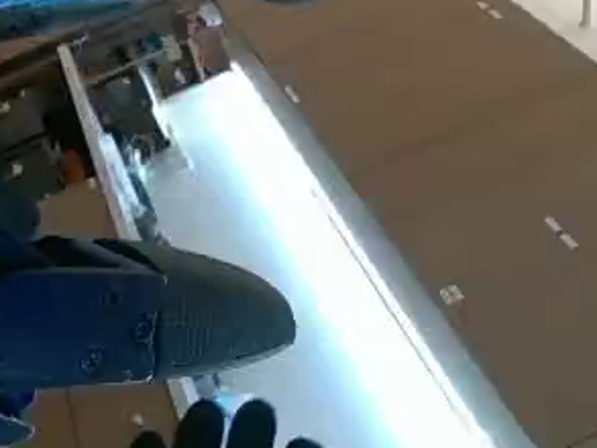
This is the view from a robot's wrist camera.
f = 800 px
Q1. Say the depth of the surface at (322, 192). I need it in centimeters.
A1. Its depth is about 266.1 centimeters.

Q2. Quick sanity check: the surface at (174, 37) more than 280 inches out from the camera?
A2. no

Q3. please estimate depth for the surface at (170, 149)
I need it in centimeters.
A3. It's roughly 326.3 centimeters from the lens.

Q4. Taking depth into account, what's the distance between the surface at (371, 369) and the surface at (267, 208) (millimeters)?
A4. It's about 772 millimeters.

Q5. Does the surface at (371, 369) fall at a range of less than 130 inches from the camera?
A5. yes

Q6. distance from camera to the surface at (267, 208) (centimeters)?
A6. The camera is 289.0 centimeters from the surface at (267, 208).

